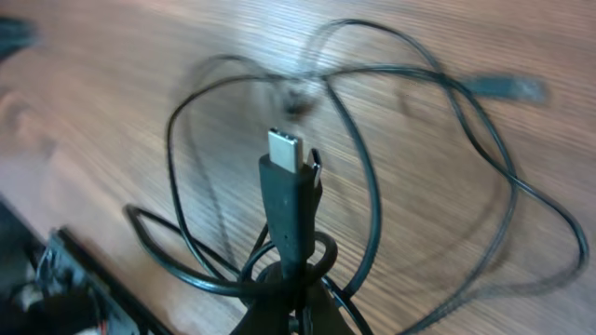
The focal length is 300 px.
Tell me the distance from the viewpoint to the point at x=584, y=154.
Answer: about 18.0 cm
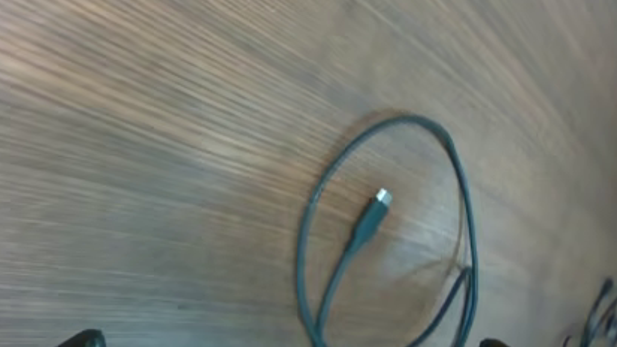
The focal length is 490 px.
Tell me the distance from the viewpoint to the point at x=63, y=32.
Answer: about 15.6 cm
